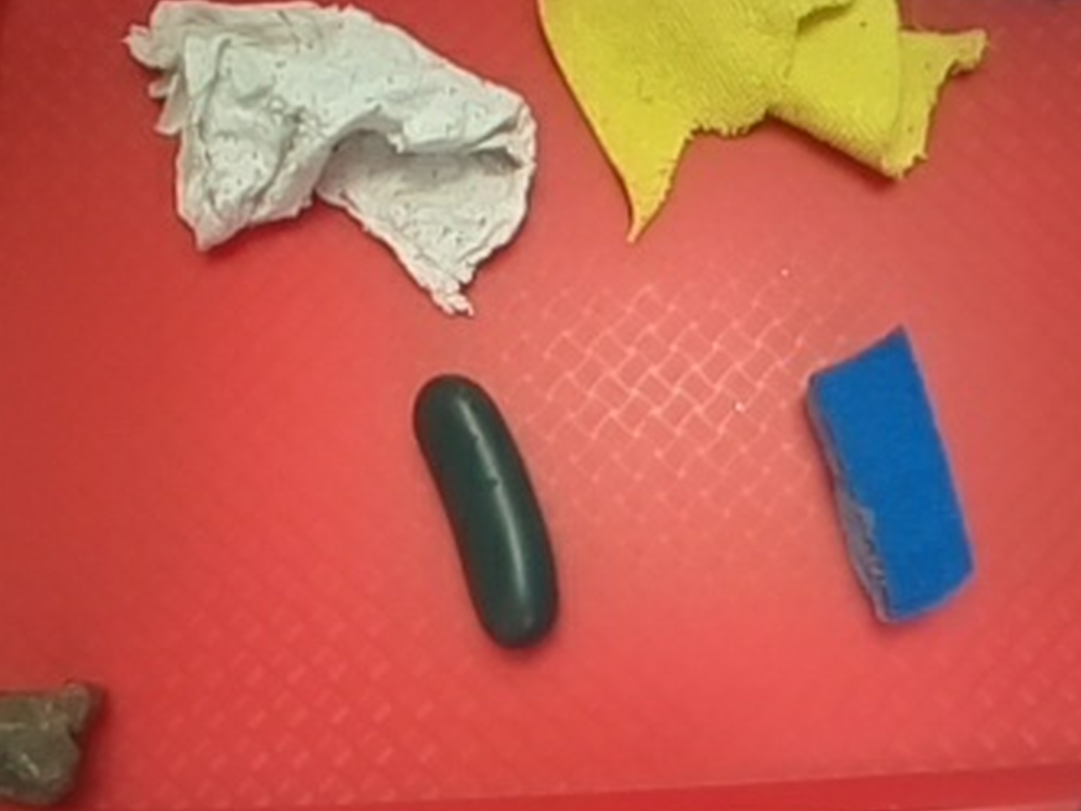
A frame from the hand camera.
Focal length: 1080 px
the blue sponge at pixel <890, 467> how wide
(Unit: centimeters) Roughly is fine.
Just about 3 cm.
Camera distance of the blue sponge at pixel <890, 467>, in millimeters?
Somewhere near 283 mm.
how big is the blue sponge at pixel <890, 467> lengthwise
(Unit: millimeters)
My estimate is 70 mm.
